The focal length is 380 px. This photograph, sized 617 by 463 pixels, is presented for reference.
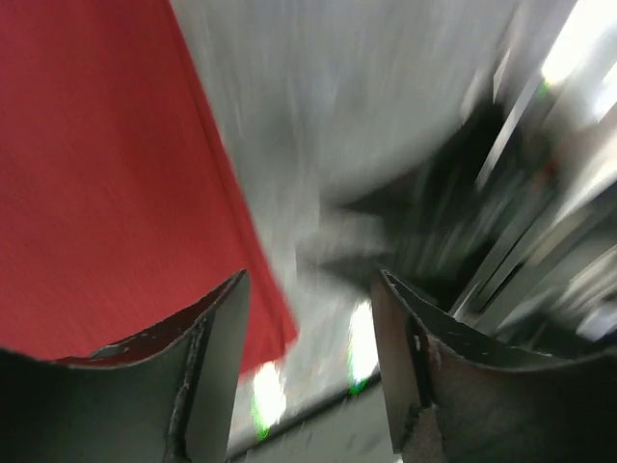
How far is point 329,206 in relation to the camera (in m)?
0.271

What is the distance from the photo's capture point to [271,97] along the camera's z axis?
0.230 m

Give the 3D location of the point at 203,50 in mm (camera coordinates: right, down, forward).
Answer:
(-60, -99, 204)

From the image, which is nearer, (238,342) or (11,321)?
(238,342)

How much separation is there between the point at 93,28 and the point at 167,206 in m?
0.092

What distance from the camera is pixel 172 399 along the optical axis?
0.223ft

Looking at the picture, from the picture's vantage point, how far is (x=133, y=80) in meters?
0.188

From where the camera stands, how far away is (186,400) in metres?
0.076

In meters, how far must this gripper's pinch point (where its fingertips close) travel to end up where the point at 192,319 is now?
0.061

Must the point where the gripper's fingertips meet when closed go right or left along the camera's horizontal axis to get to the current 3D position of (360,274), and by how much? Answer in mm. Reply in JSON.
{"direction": "right", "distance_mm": 25}

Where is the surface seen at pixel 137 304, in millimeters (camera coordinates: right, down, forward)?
(-104, 42, 221)

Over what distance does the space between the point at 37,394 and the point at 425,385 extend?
0.218ft

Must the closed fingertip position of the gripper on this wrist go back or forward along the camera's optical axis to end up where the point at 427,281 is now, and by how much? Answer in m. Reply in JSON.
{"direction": "forward", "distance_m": 0.024}

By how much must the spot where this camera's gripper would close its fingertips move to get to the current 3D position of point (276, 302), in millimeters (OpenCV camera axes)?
(-25, 31, 121)

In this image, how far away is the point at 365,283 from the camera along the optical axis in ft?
0.638

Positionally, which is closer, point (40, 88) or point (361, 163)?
point (40, 88)

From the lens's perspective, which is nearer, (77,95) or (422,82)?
(77,95)

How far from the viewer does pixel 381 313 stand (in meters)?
0.129

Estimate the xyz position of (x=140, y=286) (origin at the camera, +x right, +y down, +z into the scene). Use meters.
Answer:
(-0.101, 0.031, 0.218)

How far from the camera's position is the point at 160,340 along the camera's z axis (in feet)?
0.266

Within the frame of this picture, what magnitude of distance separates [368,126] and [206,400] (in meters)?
0.224

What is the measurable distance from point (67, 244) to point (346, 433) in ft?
0.938

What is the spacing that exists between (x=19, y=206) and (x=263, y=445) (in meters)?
0.247

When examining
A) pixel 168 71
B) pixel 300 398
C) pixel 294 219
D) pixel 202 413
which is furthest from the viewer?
pixel 300 398

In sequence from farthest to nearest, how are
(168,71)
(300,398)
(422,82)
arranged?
(300,398) → (422,82) → (168,71)

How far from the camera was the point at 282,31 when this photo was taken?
222 mm

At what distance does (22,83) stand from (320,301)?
0.722 feet
